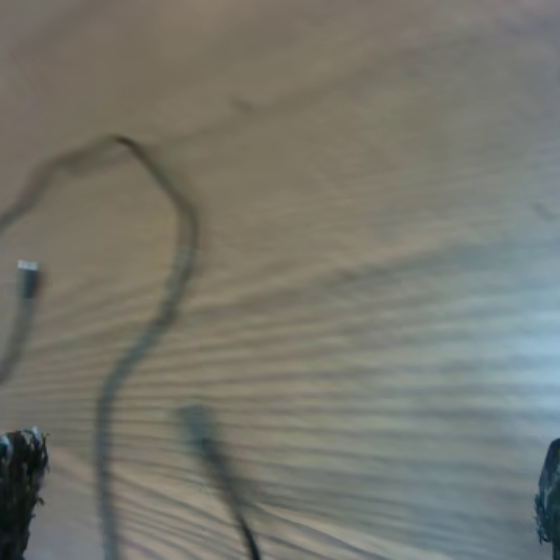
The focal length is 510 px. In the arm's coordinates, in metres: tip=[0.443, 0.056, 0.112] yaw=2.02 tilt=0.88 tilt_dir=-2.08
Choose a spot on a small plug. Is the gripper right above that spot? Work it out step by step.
Small plug: pixel (27, 265)
Where the gripper would land: (475, 436)
Error right in the image ≈ -0.366 m
Error up in the image ≈ 0.124 m
Image right, in the arm's axes = (cos(yaw), sin(yaw)) = (cos(2.02), sin(2.02)) = (-0.434, 0.901)
Image up, in the arm's axes = (-sin(yaw), cos(yaw)) = (-0.901, -0.434)
Move = error right · image right + error up · image up = -0.366 · (-0.434, 0.901) + 0.124 · (-0.901, -0.434) = (0.047, -0.384) m
New position = tip + move = (0.443, 0.056) + (0.047, -0.384) = (0.490, -0.328) m
Length of the move = √(0.047² + (-0.384)²) = 0.387 m
Lined up (within 0.02 m)? 0.387 ≥ 0.02, so no
